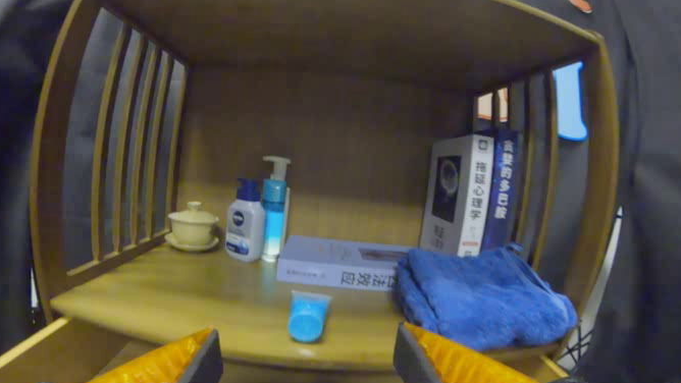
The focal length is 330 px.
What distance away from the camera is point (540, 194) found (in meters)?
0.362

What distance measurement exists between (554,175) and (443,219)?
0.197m

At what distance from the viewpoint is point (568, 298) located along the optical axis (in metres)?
0.272

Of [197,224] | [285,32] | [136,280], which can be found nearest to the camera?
[136,280]

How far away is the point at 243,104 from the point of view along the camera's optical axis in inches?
21.91

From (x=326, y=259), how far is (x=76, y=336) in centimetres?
33.2

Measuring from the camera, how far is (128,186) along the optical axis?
387 millimetres

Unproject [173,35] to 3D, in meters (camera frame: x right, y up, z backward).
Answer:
(-0.228, 0.259, -0.380)

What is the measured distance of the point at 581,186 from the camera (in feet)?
2.353

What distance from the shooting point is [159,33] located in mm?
367

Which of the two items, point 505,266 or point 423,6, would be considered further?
point 505,266

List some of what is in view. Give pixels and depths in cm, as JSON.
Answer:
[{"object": "countertop", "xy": [160, 302], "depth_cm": 29.5}, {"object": "bottle", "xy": [246, 220], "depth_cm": 47.0}, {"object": "folded blue towel", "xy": [481, 298], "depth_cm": 27.4}, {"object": "book", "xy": [466, 197], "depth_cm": 43.0}, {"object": "small blue cup", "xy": [309, 316], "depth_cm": 26.1}]

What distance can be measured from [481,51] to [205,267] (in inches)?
19.77

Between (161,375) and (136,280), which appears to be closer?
(161,375)

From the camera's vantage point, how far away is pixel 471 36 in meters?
0.338

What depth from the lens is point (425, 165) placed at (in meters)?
0.596

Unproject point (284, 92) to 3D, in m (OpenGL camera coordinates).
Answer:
(-0.095, 0.203, -0.563)

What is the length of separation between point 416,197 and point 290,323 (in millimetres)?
402
